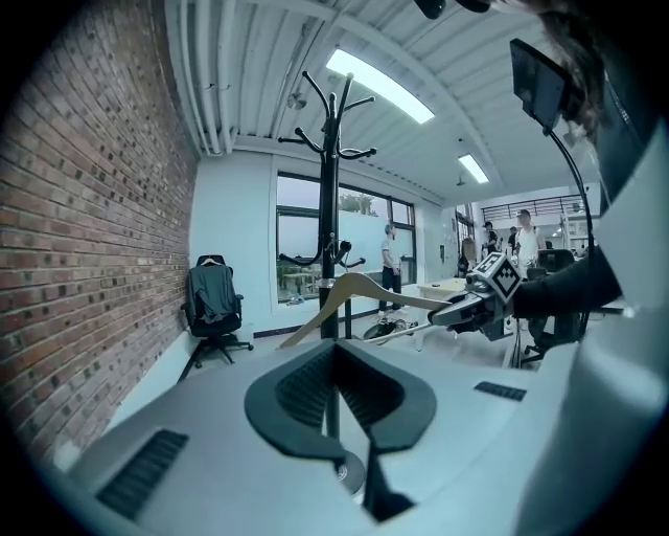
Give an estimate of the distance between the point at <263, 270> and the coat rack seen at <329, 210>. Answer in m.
They're about 1.933 meters apart.
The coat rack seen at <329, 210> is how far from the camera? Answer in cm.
Somewhere near 40.1 centimeters.
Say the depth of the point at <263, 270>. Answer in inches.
Depth: 81.4 inches.
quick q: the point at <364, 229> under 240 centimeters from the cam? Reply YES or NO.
NO
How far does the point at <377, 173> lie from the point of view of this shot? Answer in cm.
About 289.8 centimeters.
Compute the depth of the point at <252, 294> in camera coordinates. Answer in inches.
78.6 inches.
